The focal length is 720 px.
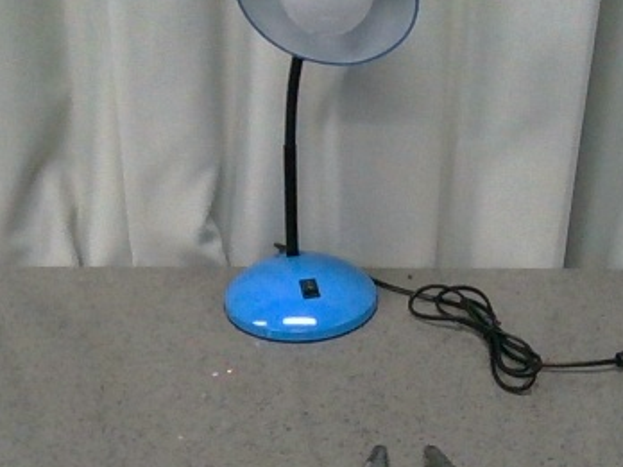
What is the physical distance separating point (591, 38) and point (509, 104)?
0.09 metres

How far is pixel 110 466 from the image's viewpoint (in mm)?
470

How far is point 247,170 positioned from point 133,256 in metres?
0.16

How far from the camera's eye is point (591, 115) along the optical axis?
2.212 ft

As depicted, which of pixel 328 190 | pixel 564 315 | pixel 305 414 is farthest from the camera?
pixel 328 190

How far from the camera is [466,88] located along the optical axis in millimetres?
666

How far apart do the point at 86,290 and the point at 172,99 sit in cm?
20.4

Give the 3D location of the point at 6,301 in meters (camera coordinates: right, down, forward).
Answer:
(-0.292, 0.066, 0.683)

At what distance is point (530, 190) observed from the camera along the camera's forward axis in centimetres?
68.9

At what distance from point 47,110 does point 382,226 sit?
0.34 m

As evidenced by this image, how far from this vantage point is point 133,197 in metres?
0.70

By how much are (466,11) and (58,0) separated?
0.36m

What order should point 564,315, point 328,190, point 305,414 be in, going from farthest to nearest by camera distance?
1. point 328,190
2. point 564,315
3. point 305,414

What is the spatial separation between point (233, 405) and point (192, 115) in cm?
27.7

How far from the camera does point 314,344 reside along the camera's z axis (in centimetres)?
60.0

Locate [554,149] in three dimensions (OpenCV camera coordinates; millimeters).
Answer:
(226, -78, 667)

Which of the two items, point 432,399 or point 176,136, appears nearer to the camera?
point 432,399

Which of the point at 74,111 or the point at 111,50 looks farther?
the point at 74,111

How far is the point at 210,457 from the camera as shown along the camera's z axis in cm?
47.4

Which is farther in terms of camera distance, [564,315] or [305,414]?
[564,315]

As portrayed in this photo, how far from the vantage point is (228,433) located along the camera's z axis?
1.630ft

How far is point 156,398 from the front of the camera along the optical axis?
53.8 centimetres

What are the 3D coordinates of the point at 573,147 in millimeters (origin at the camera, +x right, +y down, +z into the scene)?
(244, -79, 665)
